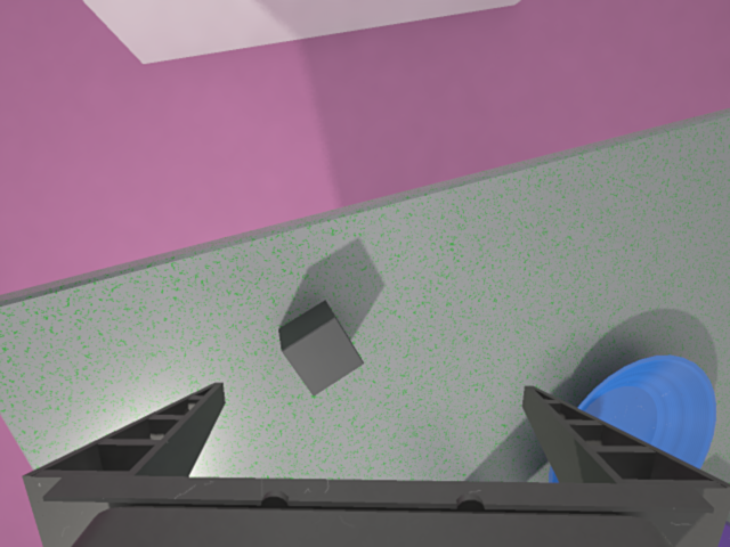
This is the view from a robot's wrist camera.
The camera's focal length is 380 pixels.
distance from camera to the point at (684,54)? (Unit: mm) Estimated at 1112 mm.
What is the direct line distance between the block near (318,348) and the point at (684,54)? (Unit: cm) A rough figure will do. 150 cm or so.
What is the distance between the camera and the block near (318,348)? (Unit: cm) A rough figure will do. About 17 cm from the camera.
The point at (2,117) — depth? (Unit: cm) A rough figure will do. Estimated at 73 cm.
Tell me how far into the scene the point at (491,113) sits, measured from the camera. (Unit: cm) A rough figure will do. Approximately 99 cm.
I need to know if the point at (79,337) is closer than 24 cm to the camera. yes
